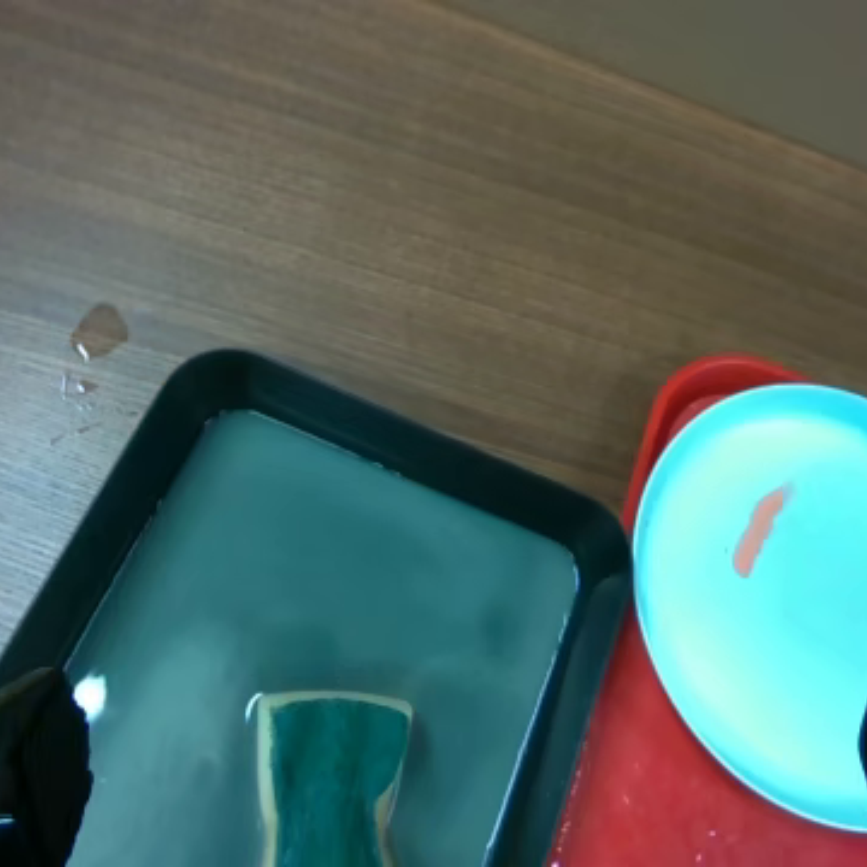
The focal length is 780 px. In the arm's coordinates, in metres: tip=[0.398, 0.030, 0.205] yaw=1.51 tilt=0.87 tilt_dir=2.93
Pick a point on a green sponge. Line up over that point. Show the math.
Green sponge: pixel (333, 733)
Going straight down, the gripper lands at: (374, 742)
Error right in the image: about -0.015 m
Error up in the image: about 0.003 m
Image right, in the arm's axes = (cos(yaw), sin(yaw)) = (cos(1.51), sin(1.51)) = (0.061, 0.998)
Image up, in the arm's axes = (-sin(yaw), cos(yaw)) = (-0.998, 0.061)
Move = error right * image right + error up * image up = -0.015 * (0.061, 0.998) + 0.003 * (-0.998, 0.061) = (-0.004, -0.015) m
Goal = tip + move = (0.398, 0.030) + (-0.004, -0.015) = (0.394, 0.015) m
Distance to move = sqrt((-0.004)^2 + (-0.015)^2) = 0.016 m
Lined up before moving (within 0.02 m)? 0.016 < 0.02, so yes
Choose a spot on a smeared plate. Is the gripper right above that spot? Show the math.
Smeared plate: pixel (807, 492)
Going straight down, the gripper lands at: (374, 742)
Error right in the image: about 0.193 m
Error up in the image: about 0.109 m
Image right, in the arm's axes = (cos(yaw), sin(yaw)) = (cos(1.51), sin(1.51)) = (0.061, 0.998)
Image up, in the arm's axes = (-sin(yaw), cos(yaw)) = (-0.998, 0.061)
Move = error right * image right + error up * image up = 0.193 * (0.061, 0.998) + 0.109 * (-0.998, 0.061) = (-0.097, 0.199) m
Goal = tip + move = (0.398, 0.030) + (-0.097, 0.199) = (0.301, 0.229) m
Distance to move = sqrt((-0.097)^2 + 0.199^2) = 0.221 m
Lined up (within 0.02 m)? 0.221 >= 0.02, so no
